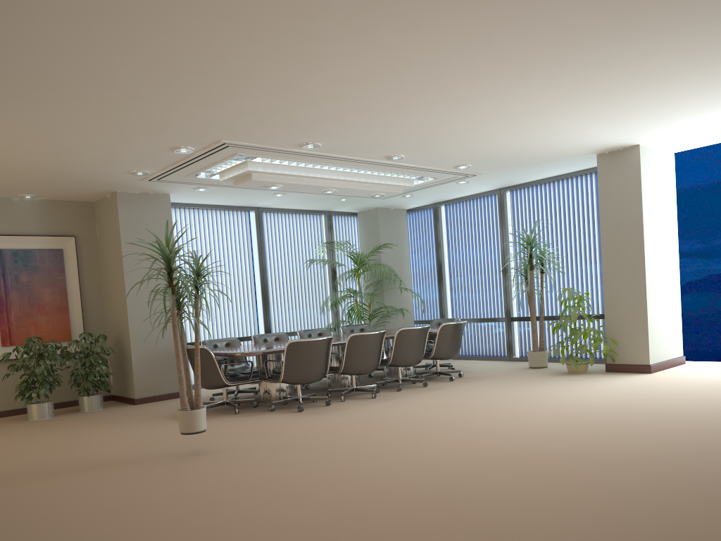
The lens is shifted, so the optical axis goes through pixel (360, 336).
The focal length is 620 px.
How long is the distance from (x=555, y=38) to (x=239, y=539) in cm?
404

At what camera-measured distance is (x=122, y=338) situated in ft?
29.7

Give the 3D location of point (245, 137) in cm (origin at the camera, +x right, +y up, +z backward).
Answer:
(-120, 209, -650)

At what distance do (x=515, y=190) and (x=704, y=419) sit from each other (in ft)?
20.5

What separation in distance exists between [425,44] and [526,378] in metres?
5.36

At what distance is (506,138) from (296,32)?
12.8ft

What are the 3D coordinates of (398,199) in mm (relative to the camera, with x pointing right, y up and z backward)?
(684, 2485, -11279)

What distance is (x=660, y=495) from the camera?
357 cm

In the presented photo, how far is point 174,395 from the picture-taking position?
30.4ft

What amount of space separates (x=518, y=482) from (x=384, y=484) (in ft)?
2.87

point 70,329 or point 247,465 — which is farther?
point 70,329

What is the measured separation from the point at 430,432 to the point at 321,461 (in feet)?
3.96

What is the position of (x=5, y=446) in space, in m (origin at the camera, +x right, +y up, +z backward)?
(-3.69, -1.15, -6.46)

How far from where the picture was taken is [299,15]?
152 inches

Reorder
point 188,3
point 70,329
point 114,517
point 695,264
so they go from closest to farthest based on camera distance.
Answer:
point 188,3, point 114,517, point 70,329, point 695,264

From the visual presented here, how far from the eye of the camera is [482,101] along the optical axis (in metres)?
5.86

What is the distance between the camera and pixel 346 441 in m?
5.57

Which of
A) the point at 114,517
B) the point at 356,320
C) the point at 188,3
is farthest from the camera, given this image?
the point at 356,320

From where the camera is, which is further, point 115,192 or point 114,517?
point 115,192

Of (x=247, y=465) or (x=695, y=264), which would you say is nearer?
(x=247, y=465)

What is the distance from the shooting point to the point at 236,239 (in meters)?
10.8

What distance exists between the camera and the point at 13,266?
28.4 feet

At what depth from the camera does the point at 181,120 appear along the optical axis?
19.0ft
